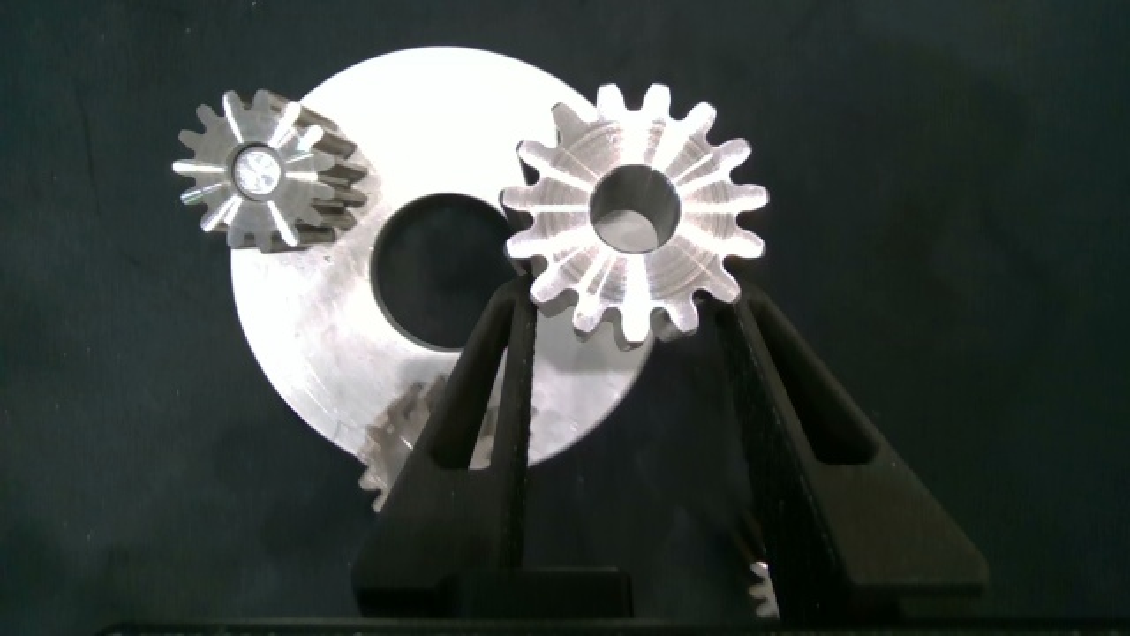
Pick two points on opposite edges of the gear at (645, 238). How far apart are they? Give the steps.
Actual size ≈ 4.2 cm
Edge pixels: (595, 120), (686, 335)
Apparent size = √((686 - 595)² + (335 - 120)²) = 233 px
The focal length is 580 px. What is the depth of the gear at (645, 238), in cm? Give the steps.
Depth = focal length × actual size / apparent size = 580 × 4.2 / 233 = 10.5 cm
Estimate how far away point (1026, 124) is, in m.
0.184
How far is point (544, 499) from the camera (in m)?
0.200
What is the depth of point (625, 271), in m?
0.101
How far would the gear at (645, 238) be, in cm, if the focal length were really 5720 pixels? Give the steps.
Depth = focal length × actual size / apparent size = 5720 × 4.2 / 233 = 103.1 cm
